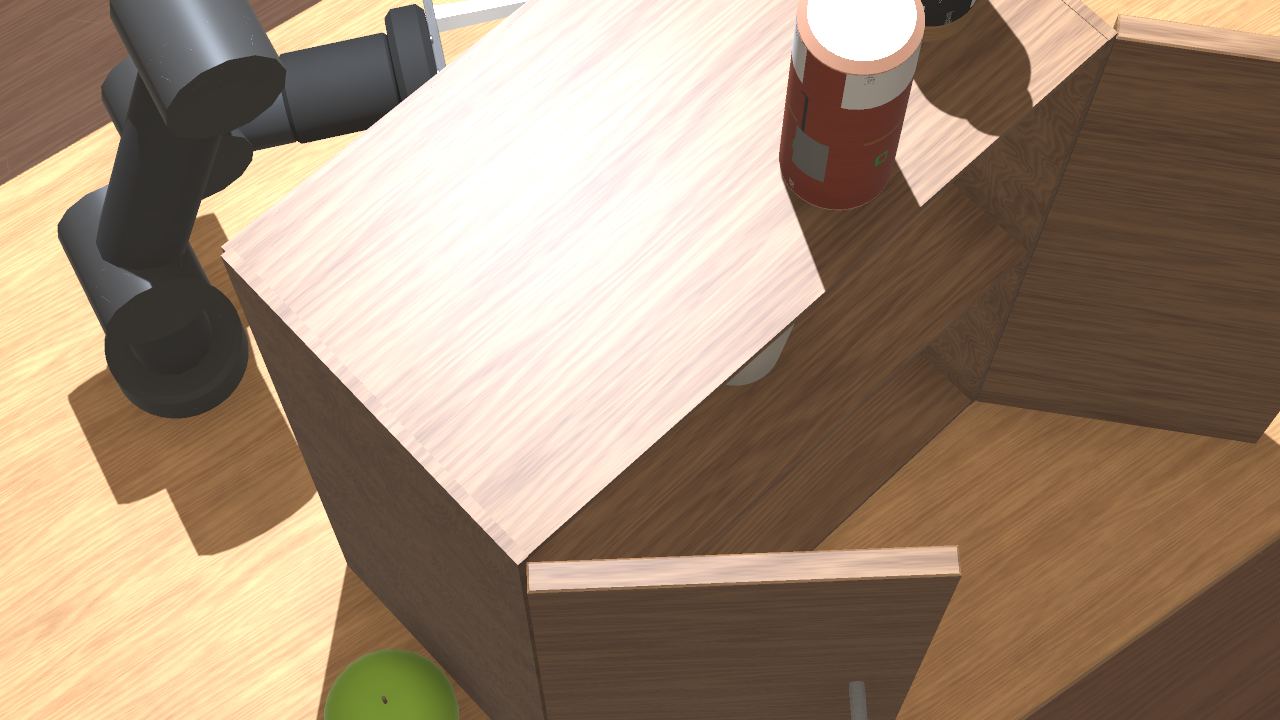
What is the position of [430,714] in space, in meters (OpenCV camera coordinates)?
(-0.128, 0.216, 1.368)

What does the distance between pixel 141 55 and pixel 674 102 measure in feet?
1.039

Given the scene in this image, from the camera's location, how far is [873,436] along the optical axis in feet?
4.932

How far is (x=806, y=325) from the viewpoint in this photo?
50.17 inches

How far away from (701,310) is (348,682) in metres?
0.468

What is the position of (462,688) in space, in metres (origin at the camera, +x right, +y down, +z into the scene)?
(-0.114, 0.211, 1.443)

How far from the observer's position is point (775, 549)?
4.834ft

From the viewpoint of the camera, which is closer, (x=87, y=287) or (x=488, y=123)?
(x=488, y=123)

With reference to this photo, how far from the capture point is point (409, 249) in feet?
3.377

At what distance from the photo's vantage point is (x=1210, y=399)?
4.755ft

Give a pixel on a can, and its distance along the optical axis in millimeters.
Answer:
(848, 97), 934 millimeters

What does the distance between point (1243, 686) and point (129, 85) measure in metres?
1.240

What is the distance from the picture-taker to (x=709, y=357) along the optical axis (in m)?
1.009

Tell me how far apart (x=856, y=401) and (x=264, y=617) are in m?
0.443

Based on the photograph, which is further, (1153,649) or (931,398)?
(1153,649)

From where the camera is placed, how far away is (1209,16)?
5.357 ft

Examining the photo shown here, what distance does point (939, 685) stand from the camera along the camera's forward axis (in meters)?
1.445

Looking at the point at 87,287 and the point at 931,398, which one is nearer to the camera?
the point at 87,287
